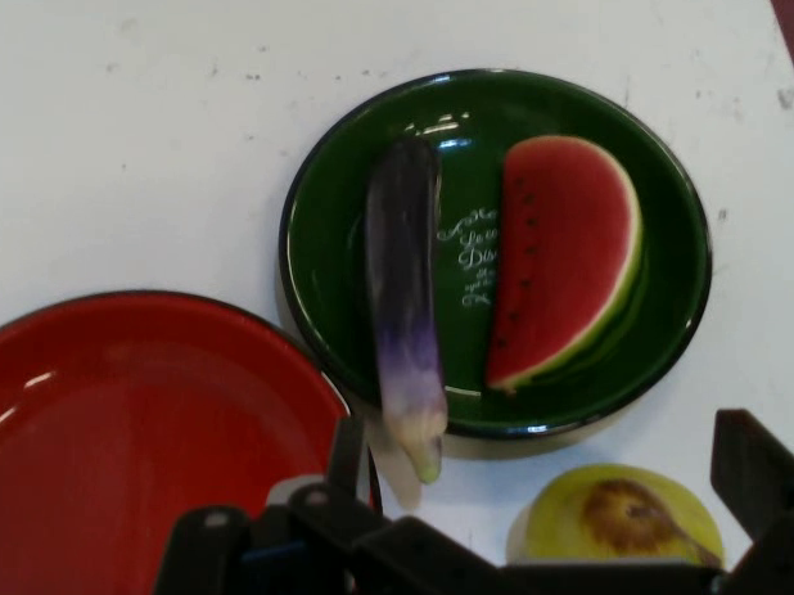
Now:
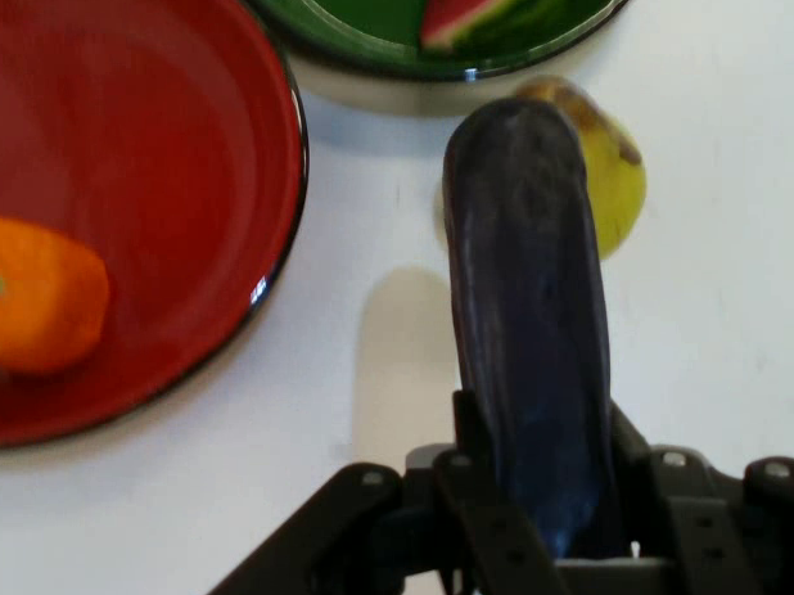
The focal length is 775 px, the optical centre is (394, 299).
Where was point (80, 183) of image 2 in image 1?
[160, 545]
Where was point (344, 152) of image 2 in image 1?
[414, 499]
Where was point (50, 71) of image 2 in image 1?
[136, 428]
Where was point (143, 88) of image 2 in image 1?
[222, 442]
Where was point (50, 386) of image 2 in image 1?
out of view
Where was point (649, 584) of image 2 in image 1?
on the gripper
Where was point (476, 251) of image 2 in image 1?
out of view
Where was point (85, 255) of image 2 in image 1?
out of view
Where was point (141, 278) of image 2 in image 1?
out of view
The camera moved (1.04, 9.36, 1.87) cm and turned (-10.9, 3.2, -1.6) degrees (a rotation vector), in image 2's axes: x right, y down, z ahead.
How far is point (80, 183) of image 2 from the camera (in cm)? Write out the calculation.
Same point in image 1: (160, 545)
Lens distortion: small
Corrected for the turn = (160, 545) rotated by (10.9, -3.2, 1.6) degrees = (118, 386)
Disparity in y = 386 - 183 = 203 px
Pixels from centre = 386 - 299 = 87 px
Depth = (focal length * move down - pixels from centre * move ahead) / disparity = (775 * 9.36 - 87 * 1.87) / 203 = (7254 - 162.69) / 203 = 7091.31 / 203 = 34.9 cm
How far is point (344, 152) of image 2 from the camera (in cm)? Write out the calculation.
Same point in image 1: (414, 499)
Lens distortion: small
Corrected for the turn = (414, 499) rotated by (10.9, -3.2, 1.6) degrees = (367, 347)
Disparity in y = 347 - 152 = 195 px
Pixels from centre = 347 - 299 = 48 px
Depth = (focal length * move down - pixels from centre * move ahead) / disparity = (775 * 9.36 - 48 * 1.87) / 195 = (7254 - 89.76) / 195 = 7164.24 / 195 = 36.7 cm
